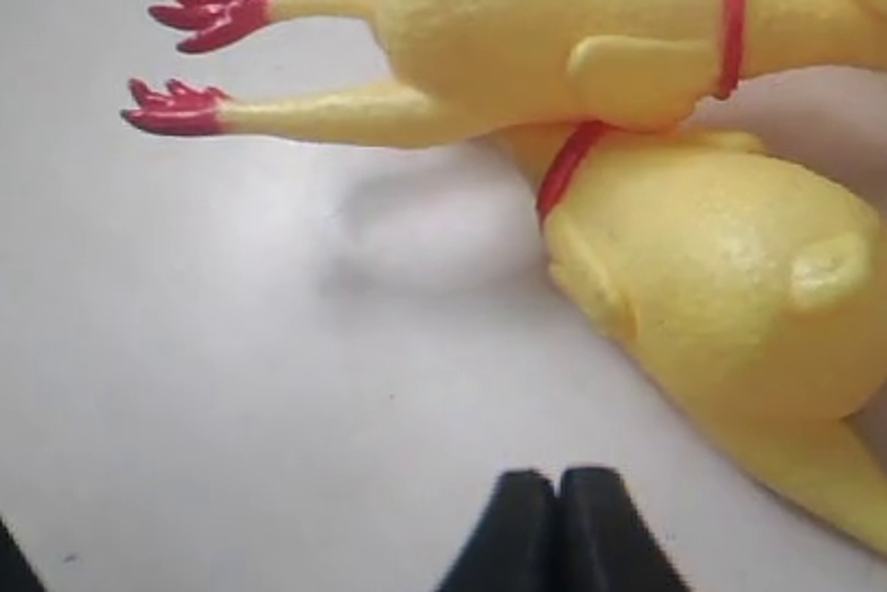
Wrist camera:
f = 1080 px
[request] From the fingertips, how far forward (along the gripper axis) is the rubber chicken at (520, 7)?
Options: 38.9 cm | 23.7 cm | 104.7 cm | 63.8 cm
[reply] 23.7 cm
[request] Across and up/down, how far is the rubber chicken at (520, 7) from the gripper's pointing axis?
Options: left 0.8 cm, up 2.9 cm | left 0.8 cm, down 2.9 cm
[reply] left 0.8 cm, up 2.9 cm
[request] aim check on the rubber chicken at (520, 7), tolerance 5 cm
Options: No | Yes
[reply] Yes
